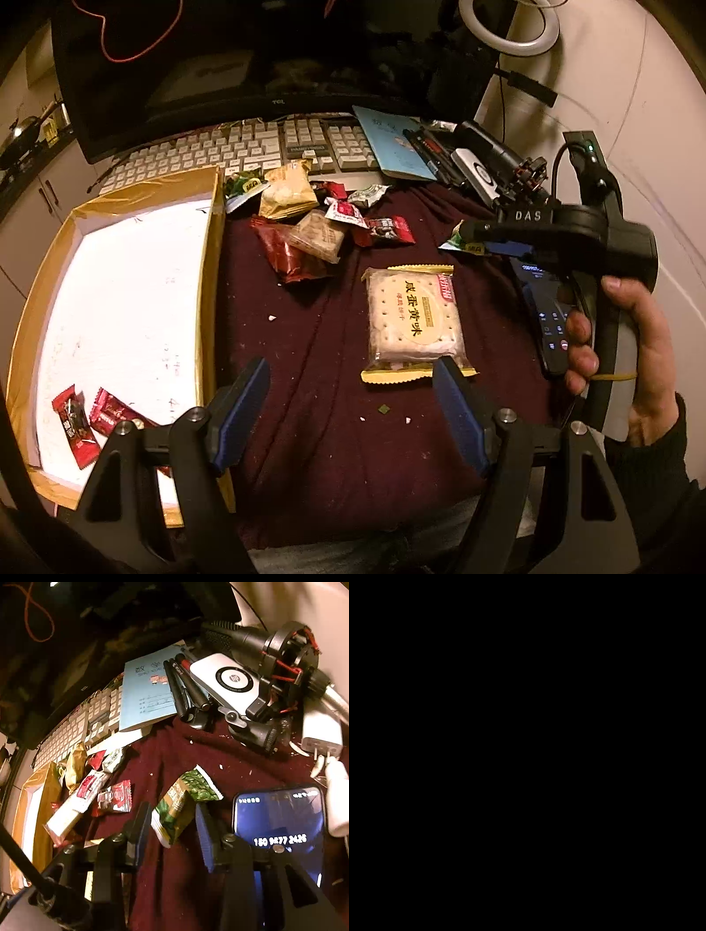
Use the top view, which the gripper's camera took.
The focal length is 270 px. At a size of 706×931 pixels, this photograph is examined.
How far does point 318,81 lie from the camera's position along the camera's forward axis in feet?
1.016

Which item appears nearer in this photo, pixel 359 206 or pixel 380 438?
pixel 380 438

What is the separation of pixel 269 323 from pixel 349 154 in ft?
0.813

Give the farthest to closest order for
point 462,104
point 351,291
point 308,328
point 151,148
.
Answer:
1. point 462,104
2. point 151,148
3. point 351,291
4. point 308,328

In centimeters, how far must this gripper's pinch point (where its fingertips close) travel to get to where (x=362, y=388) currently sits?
5.2

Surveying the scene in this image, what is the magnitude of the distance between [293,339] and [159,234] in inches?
7.62

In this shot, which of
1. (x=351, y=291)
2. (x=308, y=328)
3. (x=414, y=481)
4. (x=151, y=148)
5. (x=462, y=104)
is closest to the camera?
(x=414, y=481)

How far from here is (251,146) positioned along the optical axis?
0.997ft

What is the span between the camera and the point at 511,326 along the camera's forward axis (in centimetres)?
21.4

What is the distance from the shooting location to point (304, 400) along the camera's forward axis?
0.538 ft

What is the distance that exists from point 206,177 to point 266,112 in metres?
0.174

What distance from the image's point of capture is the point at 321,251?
187 mm

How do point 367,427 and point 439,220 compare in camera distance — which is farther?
point 439,220

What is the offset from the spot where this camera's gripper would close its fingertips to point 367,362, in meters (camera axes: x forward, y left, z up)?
(0.054, -0.012, -0.014)

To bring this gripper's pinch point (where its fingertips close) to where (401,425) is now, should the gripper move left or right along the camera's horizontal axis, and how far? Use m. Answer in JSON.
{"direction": "right", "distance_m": 0.033}

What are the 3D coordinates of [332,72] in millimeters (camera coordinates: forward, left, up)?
(302, 26, 319)

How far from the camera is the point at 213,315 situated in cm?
16.9

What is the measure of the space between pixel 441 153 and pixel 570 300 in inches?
11.33

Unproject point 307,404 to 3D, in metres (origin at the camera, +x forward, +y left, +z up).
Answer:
(0.162, 0.028, -0.072)

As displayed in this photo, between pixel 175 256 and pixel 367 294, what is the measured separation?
0.598ft

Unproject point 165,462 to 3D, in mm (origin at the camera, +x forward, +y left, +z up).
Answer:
(59, 60, -55)

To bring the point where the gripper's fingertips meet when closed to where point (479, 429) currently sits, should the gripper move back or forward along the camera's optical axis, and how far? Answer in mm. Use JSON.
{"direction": "back", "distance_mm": 64}

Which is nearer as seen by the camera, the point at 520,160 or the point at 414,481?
the point at 414,481

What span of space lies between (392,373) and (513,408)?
0.105 metres

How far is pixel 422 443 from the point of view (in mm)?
152

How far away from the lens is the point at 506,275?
0.250 m

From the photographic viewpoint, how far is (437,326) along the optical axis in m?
0.187
